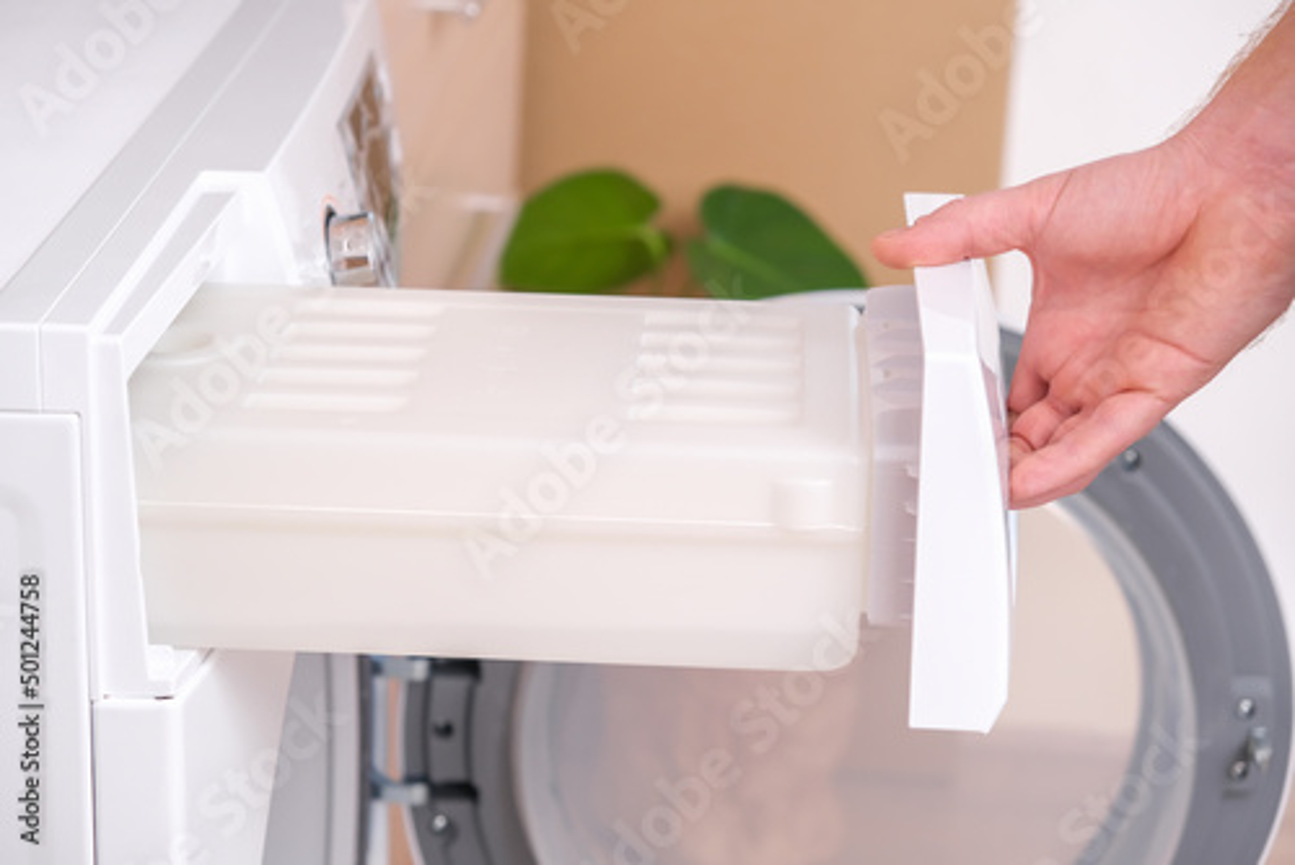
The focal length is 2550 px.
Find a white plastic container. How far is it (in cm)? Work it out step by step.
Location: (573, 483)
Edge pixels: (138, 459), (1001, 506)
Apparent span = √((1001 − 138)² + (506 − 459)²) = 864 px
Real span ≈ 31.0 cm
Depth = focal length × real span / apparent span = 2550 × 31.0 / 864 = 91.5 cm
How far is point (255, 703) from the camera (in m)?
1.01
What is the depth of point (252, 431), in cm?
90.9
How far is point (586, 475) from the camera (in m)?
0.91
